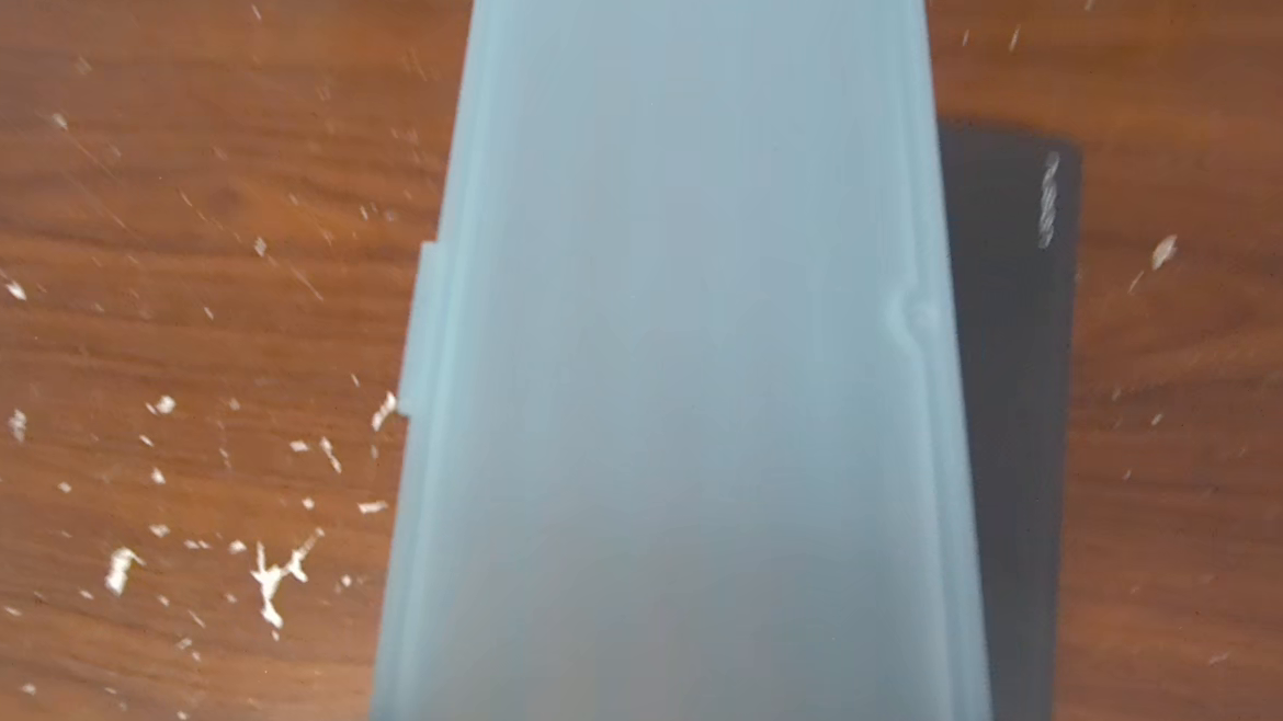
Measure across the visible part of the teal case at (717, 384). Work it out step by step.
Real size: about 8.5 cm
Opposite edges: (401, 384), (960, 384)
Apparent size = 960 - 401 = 559 px
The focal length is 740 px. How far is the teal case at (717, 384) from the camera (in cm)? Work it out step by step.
Depth = focal length * real size / apparent size = 740 * 8.5 / 559 = 11.3 cm
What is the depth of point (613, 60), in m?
0.13
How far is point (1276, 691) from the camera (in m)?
0.22
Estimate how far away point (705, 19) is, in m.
0.13
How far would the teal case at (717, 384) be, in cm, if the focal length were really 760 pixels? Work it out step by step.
Depth = focal length * real size / apparent size = 760 * 8.5 / 559 = 11.6 cm
